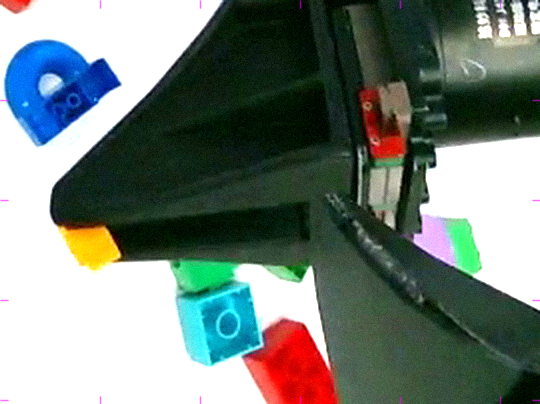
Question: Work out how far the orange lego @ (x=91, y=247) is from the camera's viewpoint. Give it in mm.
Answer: 210

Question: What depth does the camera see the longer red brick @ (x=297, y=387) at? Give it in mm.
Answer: 404

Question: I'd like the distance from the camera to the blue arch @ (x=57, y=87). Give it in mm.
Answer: 343

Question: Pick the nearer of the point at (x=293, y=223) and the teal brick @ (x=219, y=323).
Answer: point at (x=293, y=223)

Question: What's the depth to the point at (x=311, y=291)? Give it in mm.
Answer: 436

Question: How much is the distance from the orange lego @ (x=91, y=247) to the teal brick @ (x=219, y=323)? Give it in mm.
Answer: 175

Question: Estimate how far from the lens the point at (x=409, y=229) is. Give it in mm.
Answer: 217

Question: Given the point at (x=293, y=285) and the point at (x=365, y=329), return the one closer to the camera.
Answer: point at (x=365, y=329)

